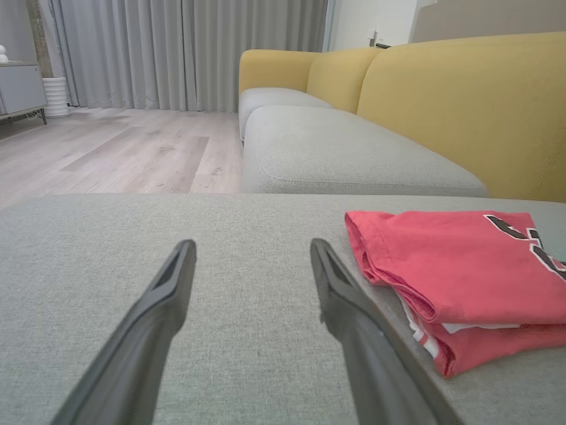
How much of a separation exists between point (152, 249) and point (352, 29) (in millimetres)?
2840

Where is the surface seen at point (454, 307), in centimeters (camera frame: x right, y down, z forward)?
(10.7, 5.9, 18.7)

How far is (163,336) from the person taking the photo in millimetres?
70

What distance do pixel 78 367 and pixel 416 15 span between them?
6.859ft

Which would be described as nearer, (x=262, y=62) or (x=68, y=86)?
(x=262, y=62)

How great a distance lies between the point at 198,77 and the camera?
3317mm

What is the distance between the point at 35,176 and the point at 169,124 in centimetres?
149.7

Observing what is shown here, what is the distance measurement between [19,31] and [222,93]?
79.44 inches

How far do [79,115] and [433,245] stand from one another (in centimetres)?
349.6

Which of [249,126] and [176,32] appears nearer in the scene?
[249,126]

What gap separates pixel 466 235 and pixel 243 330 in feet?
0.71

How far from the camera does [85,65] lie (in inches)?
120.80

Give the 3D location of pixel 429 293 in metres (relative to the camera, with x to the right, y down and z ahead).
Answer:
(0.098, 0.055, 0.200)

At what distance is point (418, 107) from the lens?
42.97 inches

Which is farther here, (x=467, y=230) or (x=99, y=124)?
(x=99, y=124)

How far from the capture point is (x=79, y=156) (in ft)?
5.37

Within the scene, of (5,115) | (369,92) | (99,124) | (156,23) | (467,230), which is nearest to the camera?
(467,230)

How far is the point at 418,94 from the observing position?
3.634 ft

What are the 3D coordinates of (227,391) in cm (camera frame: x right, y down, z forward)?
(-3.2, 10.5, 16.0)

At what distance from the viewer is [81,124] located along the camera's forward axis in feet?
7.94

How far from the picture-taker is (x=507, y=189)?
0.73 m

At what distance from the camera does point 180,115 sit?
121.56 inches

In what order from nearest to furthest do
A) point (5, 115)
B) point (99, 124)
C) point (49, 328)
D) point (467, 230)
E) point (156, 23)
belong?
point (49, 328) → point (467, 230) → point (5, 115) → point (99, 124) → point (156, 23)
